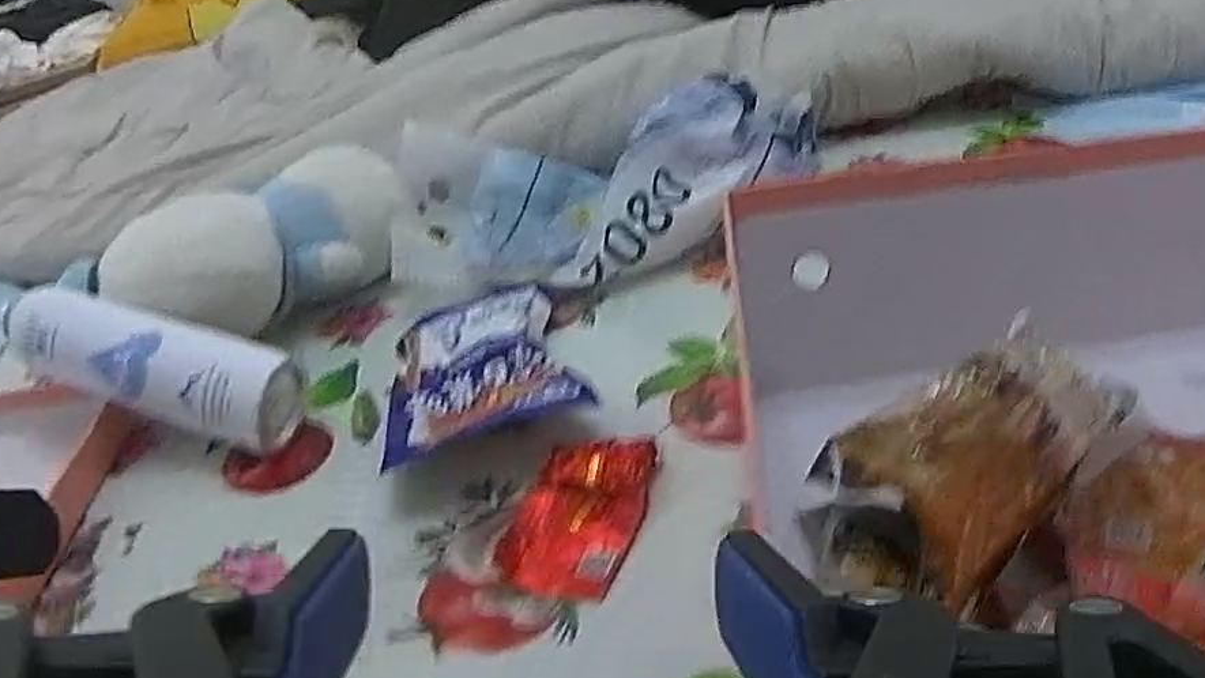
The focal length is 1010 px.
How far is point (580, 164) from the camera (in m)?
0.758
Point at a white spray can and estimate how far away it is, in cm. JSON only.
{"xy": [180, 373], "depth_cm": 54.2}
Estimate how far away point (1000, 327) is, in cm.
48.2
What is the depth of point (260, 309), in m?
0.638
